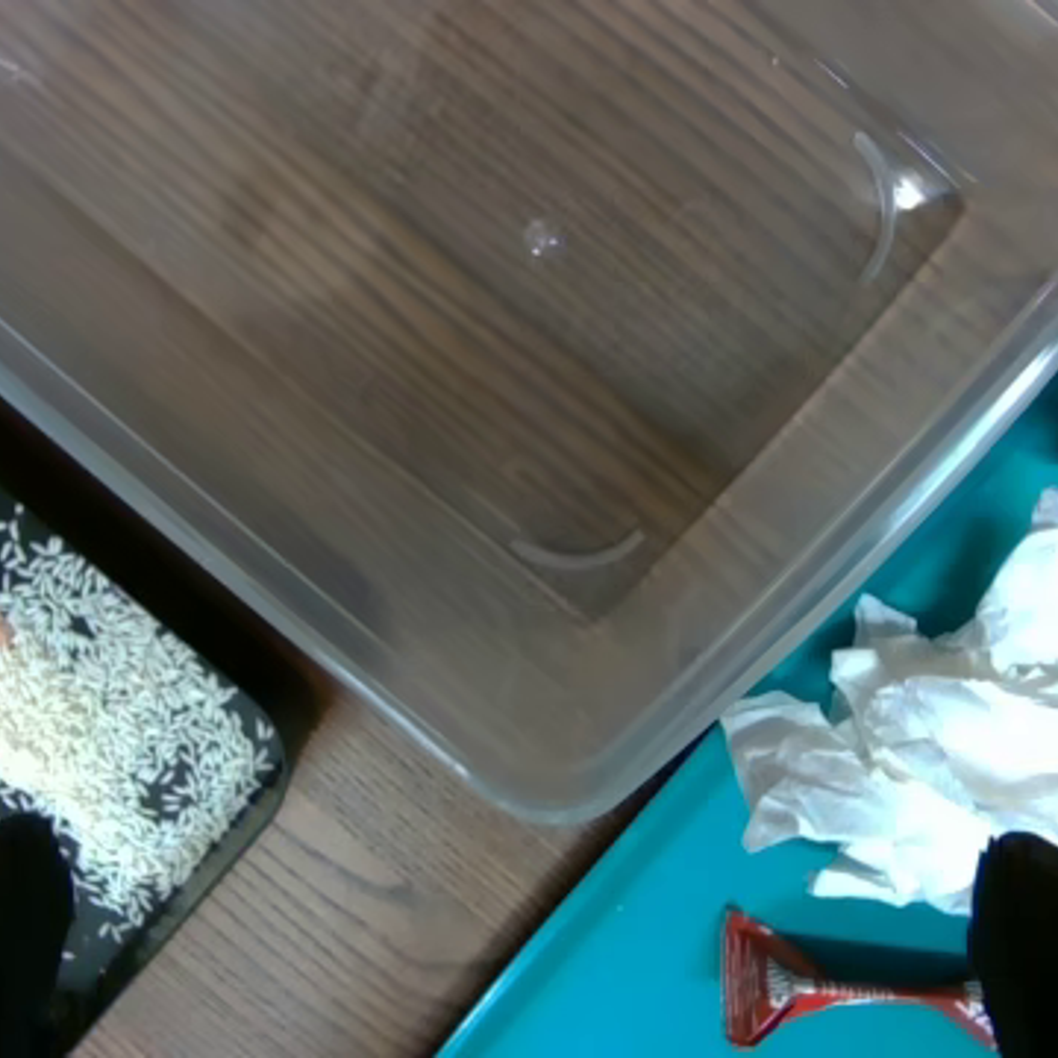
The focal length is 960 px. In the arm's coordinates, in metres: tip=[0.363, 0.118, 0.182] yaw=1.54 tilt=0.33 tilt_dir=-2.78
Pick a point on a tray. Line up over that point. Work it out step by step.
Tray: at (601, 988)
Spot straight below the gripper: (601, 551)
Offset right in the image ≈ 0.003 m
Offset up in the image ≈ -0.139 m
Image right, in the arm's axes = (cos(yaw), sin(yaw)) = (cos(1.54), sin(1.54)) = (0.031, 1.000)
Image up, in the arm's axes = (-sin(yaw), cos(yaw)) = (-1.000, 0.031)
Move = offset right × image right + offset up × image up = 0.003 × (0.031, 1.000) + (-0.139) × (-1.000, 0.031) = (0.139, -0.001) m
Goal = tip + move = (0.363, 0.118) + (0.139, -0.001) = (0.502, 0.117) m
Length of the move = √(0.139² + (-0.001)²) = 0.139 m
Lined up before moving (within 0.02 m)? 0.139 ≥ 0.02, so no
